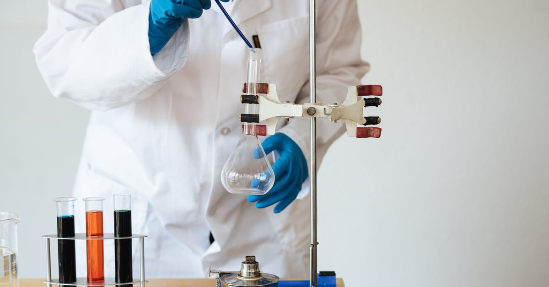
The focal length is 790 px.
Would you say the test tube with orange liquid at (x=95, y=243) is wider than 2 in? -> no
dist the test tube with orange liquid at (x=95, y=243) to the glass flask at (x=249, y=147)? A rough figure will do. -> about 10 in
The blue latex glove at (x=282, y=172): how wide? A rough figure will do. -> about 4 in
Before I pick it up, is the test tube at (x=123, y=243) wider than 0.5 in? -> yes
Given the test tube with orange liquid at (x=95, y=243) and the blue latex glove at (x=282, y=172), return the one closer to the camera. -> the test tube with orange liquid
